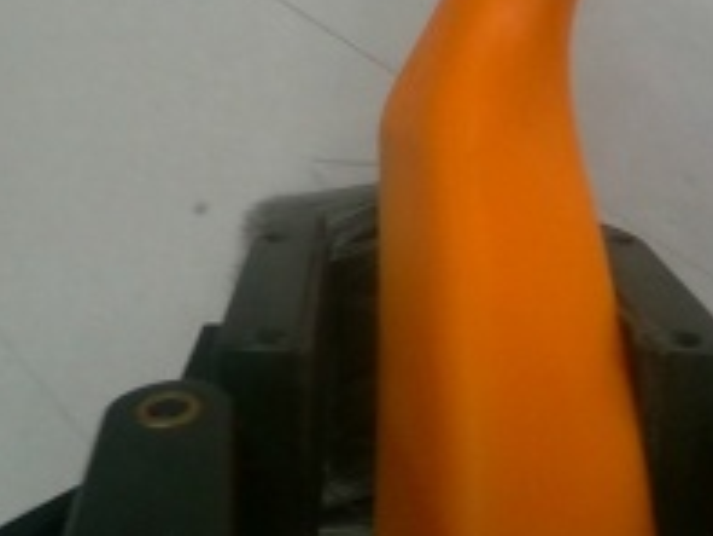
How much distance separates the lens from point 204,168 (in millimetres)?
164

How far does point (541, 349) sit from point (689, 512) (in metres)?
0.020

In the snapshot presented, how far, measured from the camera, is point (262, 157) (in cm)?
16.2

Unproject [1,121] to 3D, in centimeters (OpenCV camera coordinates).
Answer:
(-8.1, -3.4, 18.1)

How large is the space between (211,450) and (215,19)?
0.451 ft

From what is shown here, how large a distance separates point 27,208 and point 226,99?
0.159ft

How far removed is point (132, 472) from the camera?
0.062 metres

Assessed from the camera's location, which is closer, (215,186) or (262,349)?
(262,349)

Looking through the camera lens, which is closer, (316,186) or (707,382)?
(707,382)

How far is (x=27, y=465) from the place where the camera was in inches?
5.72

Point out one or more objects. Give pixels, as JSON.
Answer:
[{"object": "orange handle", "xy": [501, 349]}]

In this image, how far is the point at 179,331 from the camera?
0.492ft

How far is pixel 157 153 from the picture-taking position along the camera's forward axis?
0.168m

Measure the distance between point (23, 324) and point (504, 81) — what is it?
0.359ft

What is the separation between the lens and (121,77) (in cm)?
17.9

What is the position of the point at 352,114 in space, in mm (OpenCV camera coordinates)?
(-1, -32, 161)

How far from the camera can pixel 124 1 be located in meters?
0.189

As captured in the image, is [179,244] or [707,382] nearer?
[707,382]
